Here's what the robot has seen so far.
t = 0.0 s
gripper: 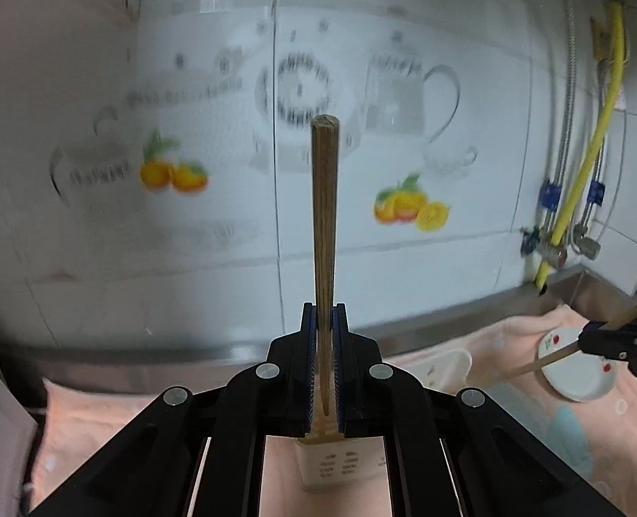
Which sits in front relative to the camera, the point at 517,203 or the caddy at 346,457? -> the caddy at 346,457
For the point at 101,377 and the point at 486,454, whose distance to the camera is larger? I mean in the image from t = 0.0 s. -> the point at 101,377
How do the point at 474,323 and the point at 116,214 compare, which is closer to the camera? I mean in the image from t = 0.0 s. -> the point at 116,214
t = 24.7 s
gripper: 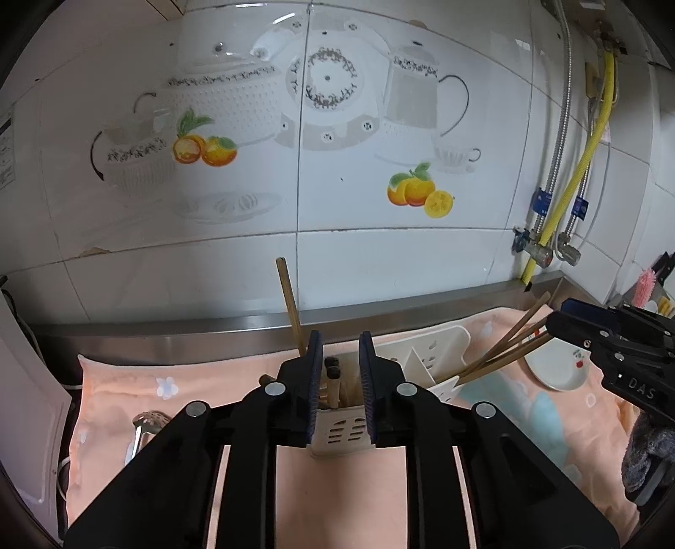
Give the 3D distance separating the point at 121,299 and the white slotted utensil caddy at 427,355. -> approx. 399 millimetres
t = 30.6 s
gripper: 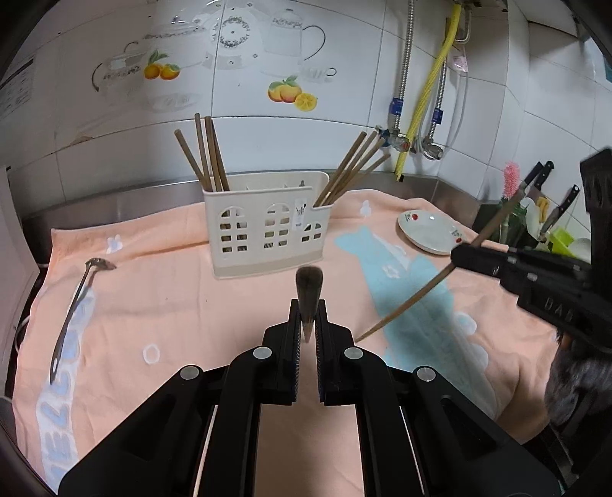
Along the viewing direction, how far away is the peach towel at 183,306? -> approx. 287 millimetres
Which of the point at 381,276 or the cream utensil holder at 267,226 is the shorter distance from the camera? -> the cream utensil holder at 267,226
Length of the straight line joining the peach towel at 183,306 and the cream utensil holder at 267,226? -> approx. 164 millimetres
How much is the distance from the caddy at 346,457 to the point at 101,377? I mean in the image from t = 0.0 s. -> approx. 310 millimetres
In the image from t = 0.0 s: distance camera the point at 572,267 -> approx. 467 millimetres
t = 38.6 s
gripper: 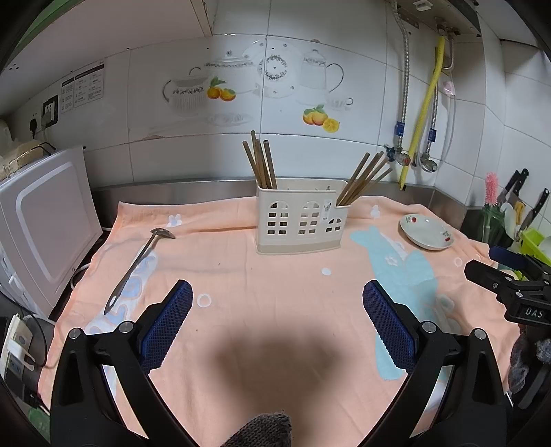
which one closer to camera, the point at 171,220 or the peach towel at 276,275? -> the peach towel at 276,275
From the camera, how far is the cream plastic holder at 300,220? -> approx. 407 millimetres
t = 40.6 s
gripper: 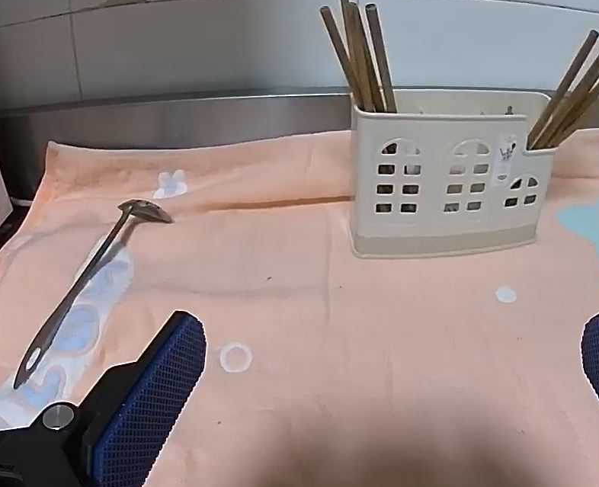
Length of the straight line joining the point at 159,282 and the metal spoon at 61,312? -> approx. 95 millimetres
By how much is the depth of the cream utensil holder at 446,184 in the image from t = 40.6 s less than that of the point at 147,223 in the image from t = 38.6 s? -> 75 millimetres
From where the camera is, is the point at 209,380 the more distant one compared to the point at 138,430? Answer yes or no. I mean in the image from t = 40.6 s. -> yes
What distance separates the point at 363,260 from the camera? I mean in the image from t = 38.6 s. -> approx. 436 millimetres
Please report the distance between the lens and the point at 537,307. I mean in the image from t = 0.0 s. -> approx. 444 millimetres
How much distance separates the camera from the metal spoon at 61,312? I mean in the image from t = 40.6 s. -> approx. 368 millimetres
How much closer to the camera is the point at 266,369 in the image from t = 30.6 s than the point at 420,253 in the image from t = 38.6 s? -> 391 millimetres
